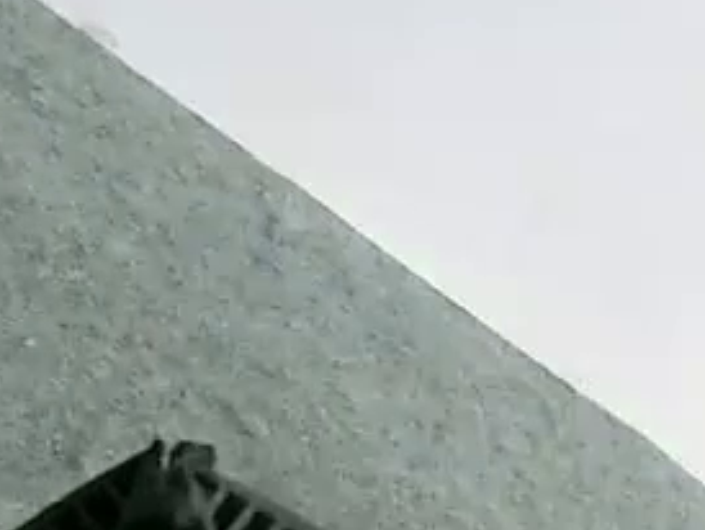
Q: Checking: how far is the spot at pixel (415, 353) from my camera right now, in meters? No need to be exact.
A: 0.46 m
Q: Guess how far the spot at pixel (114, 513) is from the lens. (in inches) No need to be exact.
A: 5 in
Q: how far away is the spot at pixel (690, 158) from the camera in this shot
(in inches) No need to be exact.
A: 19 in
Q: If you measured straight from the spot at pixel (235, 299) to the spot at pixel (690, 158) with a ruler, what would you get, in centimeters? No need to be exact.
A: 21 cm
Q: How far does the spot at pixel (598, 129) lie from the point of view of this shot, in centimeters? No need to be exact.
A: 48 cm
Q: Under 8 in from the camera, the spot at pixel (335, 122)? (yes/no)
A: no
